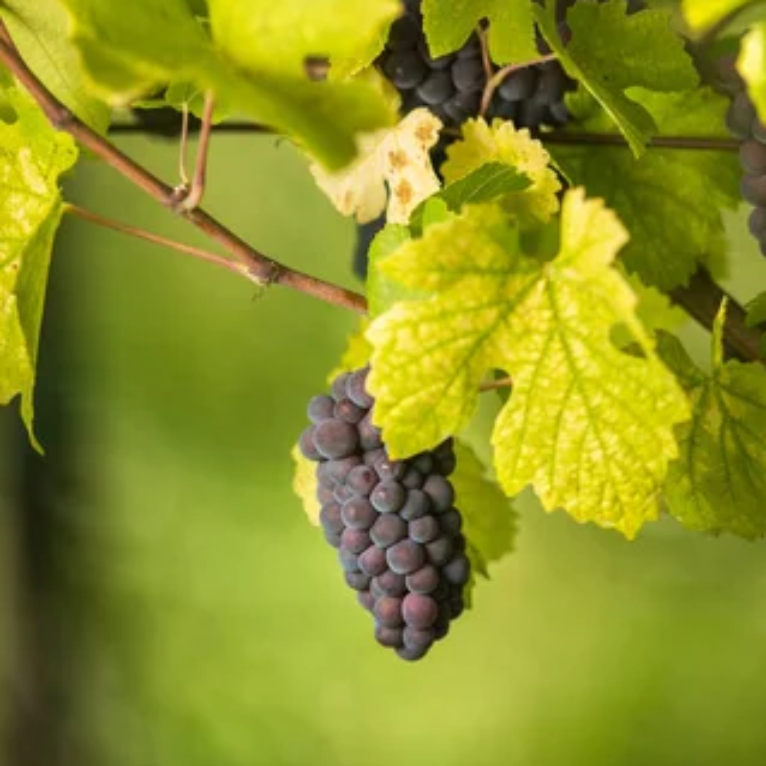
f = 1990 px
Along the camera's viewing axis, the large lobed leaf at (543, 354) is 0.71 metres out.
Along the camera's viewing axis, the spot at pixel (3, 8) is 0.79 metres out.
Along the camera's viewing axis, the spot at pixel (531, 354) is 0.72 metres out.
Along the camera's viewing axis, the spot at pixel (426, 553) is 0.75 metres out.
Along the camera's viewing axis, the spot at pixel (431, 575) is 0.75 metres out.
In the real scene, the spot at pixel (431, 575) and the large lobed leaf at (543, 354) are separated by 0.11 metres, point to point.
